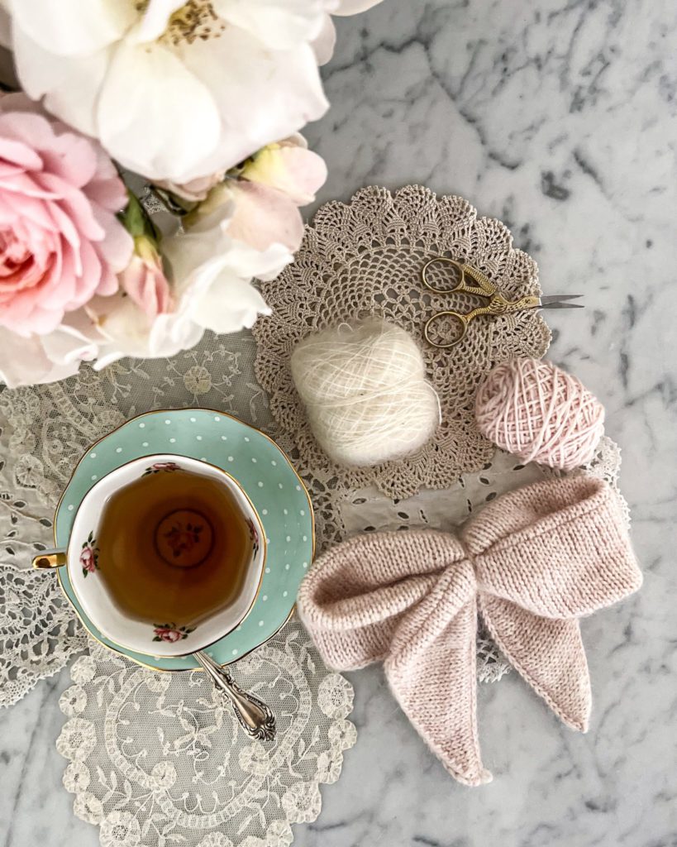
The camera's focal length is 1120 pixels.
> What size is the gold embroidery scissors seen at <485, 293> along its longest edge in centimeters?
8.8
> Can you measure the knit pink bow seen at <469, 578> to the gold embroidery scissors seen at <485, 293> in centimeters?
15.7
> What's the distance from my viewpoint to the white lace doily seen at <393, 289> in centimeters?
63.1
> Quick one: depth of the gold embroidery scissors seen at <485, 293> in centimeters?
62.1
